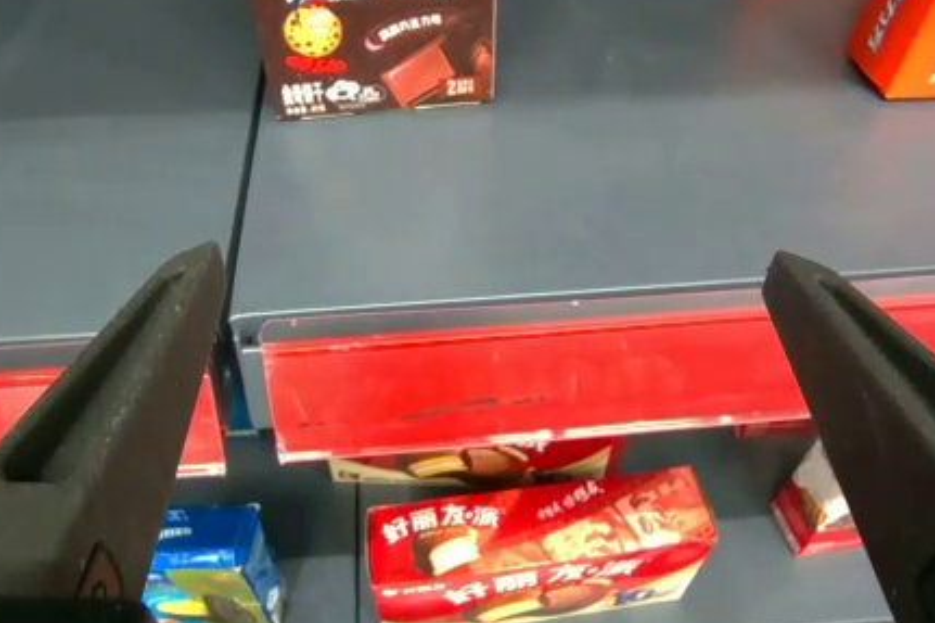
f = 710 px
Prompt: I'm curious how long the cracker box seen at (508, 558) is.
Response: I'd say 9.3 inches.

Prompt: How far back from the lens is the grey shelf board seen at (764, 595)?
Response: The grey shelf board seen at (764, 595) sits about 22.4 inches away.

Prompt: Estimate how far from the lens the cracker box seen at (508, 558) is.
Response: I'd estimate 18.9 inches.

